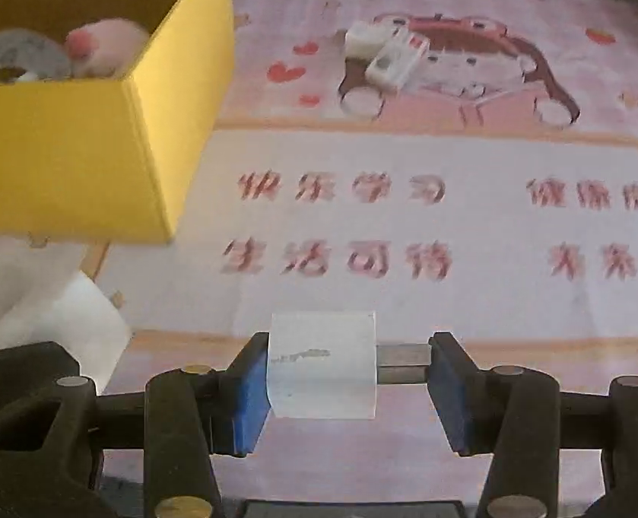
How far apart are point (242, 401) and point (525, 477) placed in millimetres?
57

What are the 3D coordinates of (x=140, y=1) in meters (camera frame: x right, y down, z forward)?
(-0.153, -0.212, 0.426)

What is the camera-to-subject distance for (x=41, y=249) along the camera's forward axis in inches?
13.47

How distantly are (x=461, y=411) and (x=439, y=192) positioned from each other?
28.9 cm

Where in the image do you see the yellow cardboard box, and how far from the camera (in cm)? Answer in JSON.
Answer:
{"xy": [42, 150], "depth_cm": 29.0}

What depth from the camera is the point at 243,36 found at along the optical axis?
53.1 centimetres

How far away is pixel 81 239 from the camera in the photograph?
346 millimetres

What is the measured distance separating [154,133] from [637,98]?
0.435m

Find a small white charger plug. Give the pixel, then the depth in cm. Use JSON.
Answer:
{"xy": [321, 363], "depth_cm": 13.2}

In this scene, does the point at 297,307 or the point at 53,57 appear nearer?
the point at 297,307

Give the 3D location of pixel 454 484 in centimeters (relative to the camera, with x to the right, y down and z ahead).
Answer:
(6.4, 11.1, 25.6)

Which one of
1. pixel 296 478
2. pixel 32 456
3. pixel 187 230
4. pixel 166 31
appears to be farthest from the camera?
pixel 187 230

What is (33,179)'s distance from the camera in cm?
30.8

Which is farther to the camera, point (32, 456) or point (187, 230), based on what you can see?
point (187, 230)

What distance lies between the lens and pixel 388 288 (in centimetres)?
32.1

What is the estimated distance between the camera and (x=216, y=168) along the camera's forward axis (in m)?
0.394

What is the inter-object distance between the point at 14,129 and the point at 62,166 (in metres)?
0.036

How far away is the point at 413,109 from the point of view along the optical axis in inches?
17.35

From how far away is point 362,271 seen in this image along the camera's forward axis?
0.330 metres
